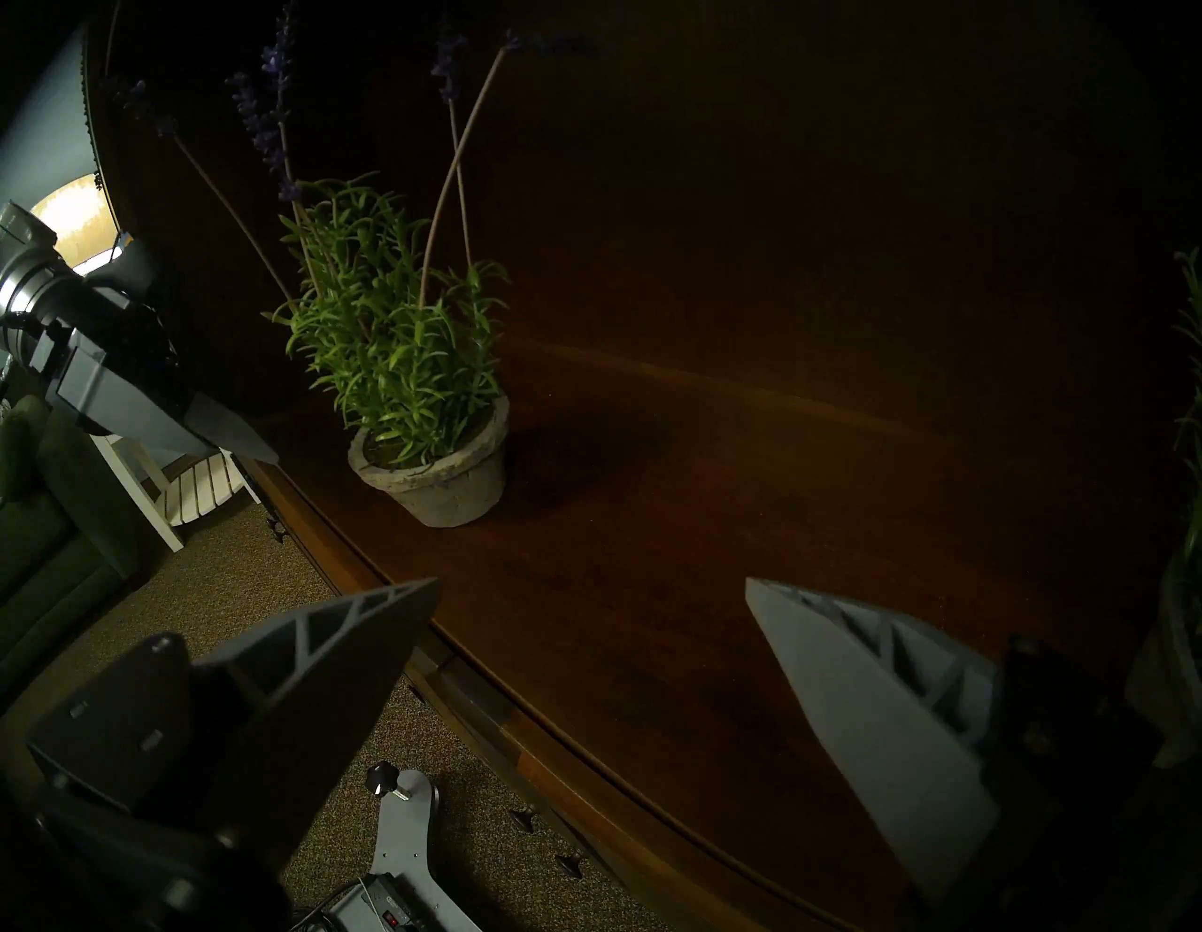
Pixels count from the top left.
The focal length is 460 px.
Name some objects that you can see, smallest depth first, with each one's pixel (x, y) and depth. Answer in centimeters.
1. potted lavender plant: [402, 343], 20.8 cm
2. white side table: [206, 485], 171.9 cm

